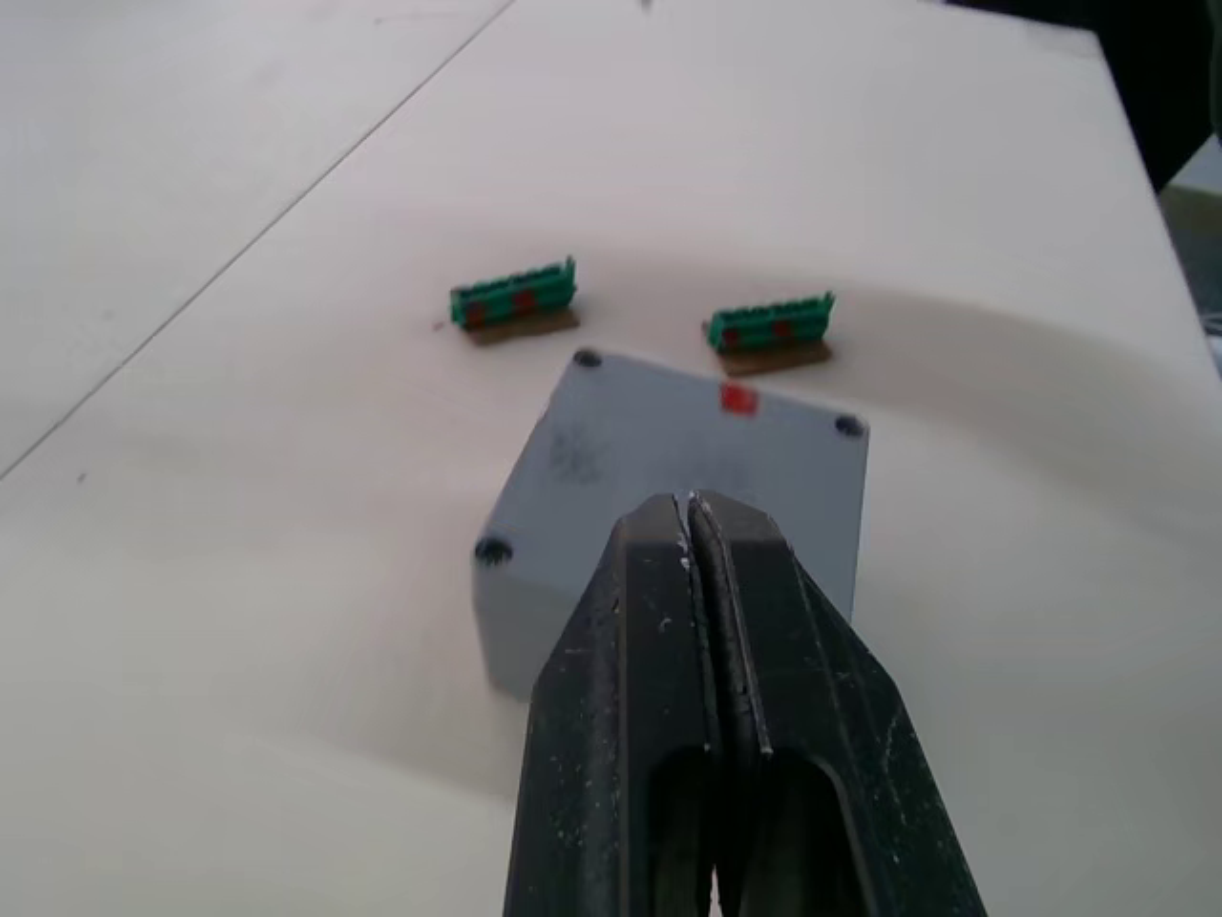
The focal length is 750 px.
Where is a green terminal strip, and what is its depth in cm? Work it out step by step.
Pixel: (541, 291)
Edge pixels: (452, 314), (573, 281)
Size in the image = √((573 - 452)² + (314 - 281)²) = 125 px
Actual size ≈ 4.3 cm
Distance from the camera = focal length × actual size / size in the image = 750 × 4.3 / 125 = 25.8 cm
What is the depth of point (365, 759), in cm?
15.4
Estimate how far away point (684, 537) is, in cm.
7.6
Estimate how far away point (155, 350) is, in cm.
23.7
